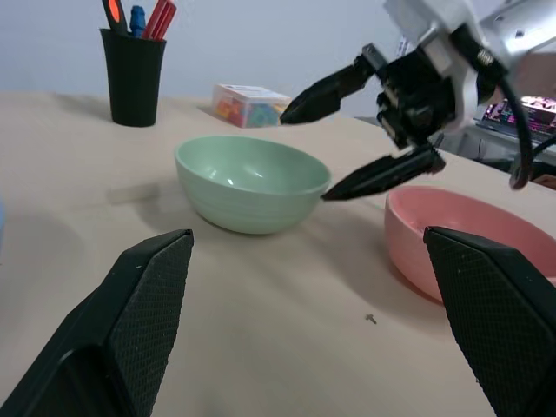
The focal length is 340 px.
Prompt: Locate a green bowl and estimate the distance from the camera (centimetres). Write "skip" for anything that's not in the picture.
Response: [250, 180], 36 cm

